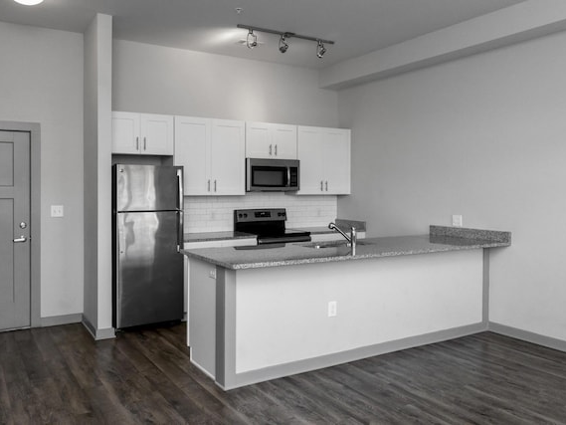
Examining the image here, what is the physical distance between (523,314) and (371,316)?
1.52 meters

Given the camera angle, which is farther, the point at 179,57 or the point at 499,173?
the point at 179,57

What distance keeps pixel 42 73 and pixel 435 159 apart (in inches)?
158

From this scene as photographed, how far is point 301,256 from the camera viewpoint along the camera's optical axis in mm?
3652

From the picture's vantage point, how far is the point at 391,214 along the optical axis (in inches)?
239

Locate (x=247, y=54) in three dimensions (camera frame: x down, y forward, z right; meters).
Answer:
(-1.82, 6.06, -0.41)

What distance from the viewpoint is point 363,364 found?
3975mm

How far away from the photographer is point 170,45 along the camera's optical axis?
5.67 meters

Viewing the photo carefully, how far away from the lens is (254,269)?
11.6 ft

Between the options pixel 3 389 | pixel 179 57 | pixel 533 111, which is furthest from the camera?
pixel 179 57

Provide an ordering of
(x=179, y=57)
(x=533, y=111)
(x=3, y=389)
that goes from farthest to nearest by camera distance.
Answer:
1. (x=179, y=57)
2. (x=533, y=111)
3. (x=3, y=389)

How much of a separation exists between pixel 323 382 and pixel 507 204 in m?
2.44

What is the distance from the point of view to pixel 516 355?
4.21 m

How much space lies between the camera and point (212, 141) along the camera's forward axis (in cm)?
569

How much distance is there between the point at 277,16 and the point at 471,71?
1.95 meters

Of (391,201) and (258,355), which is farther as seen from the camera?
(391,201)

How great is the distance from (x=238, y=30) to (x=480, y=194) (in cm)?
283

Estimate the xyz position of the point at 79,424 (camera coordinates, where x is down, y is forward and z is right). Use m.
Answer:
(1.19, 2.96, -1.15)

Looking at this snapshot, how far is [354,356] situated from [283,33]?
3.12 meters

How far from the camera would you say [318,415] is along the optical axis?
3072 millimetres

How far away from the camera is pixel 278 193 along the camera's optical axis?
661cm

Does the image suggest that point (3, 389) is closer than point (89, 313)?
Yes

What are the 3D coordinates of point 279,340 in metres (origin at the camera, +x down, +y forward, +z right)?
(0.90, 3.70, -0.03)
